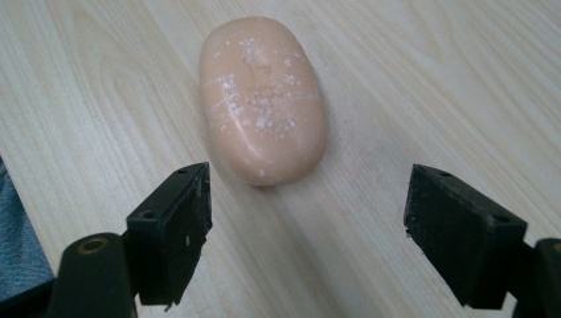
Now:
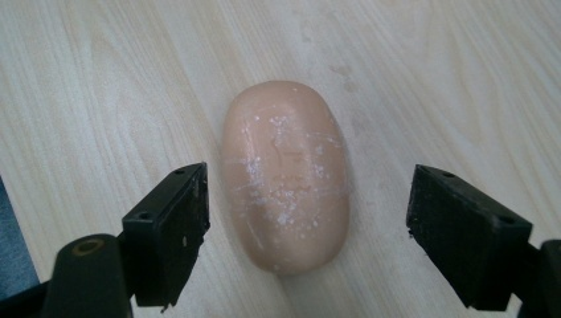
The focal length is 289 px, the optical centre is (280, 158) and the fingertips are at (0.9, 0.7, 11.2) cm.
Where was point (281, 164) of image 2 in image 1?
[254, 77]
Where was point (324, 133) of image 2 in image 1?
[291, 49]
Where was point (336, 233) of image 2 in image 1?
[315, 133]
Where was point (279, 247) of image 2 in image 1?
[261, 149]
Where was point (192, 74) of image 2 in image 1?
[168, 32]
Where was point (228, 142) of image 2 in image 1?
[203, 68]
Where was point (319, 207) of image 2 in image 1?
[294, 109]
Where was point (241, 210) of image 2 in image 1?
[221, 123]
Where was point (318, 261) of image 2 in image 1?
[301, 162]
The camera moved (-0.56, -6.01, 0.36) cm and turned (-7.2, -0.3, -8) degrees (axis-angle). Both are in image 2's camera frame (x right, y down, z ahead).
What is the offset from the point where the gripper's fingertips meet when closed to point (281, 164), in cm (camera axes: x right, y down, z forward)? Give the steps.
Match in image 1: (254, 77)
Lens distortion: small
Without the rotation = (254, 77) rotated by (7.2, 0.3, 8) degrees = (269, 33)
Disparity in y = 33 - 164 = -131 px
Pixels from centre = 33 - 158 = -125 px
Depth = (focal length * move down - pixels from centre * move ahead) / disparity = (289 * (-6.01) - (-125) * 0.36) / (-131) = (-1736.89 - (-45)) / (-131) = -1691.89 / (-131) = 12.9 cm
Right of the camera = (x - centre x) * depth / focal length = (281 - 280) * 12.9 / 289 = 0.0 cm
Down from the camera = (y - centre y) * depth / focal length = (164 - 158) * 12.9 / 289 = 0.3 cm
From the fingertips = (right, down, depth) - fingertips = (0.0, 0.3, 12.9) - (0.9, 0.7, 11.2) = (-0.9, -0.4, 1.7) cm
Between the fingers? no
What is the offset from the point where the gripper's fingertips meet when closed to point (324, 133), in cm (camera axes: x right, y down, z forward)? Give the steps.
Match in image 1: (291, 49)
Lens distortion: small
Without the rotation = (291, 49) rotated by (7.2, 0.3, 8) degrees = (312, 8)
Disparity in y = 8 - 133 = -125 px
Pixels from centre = 8 - 158 = -150 px
Depth = (focal length * move down - pixels from centre * move ahead) / disparity = (289 * (-6.01) - (-150) * 0.36) / (-125) = (-1736.89 - (-54)) / (-125) = -1682.89 / (-125) = 13.5 cm
Right of the camera = (x - centre x) * depth / focal length = (324 - 280) * 13.5 / 289 = 2.1 cm
Down from the camera = (y - centre y) * depth / focal length = (133 - 158) * 13.5 / 289 = -1.2 cm
From the fingertips = (right, down, depth) - fingertips = (2.1, -1.2, 13.5) - (0.9, 0.7, 11.2) = (1.2, -1.9, 2.3) cm
Between the fingers? no
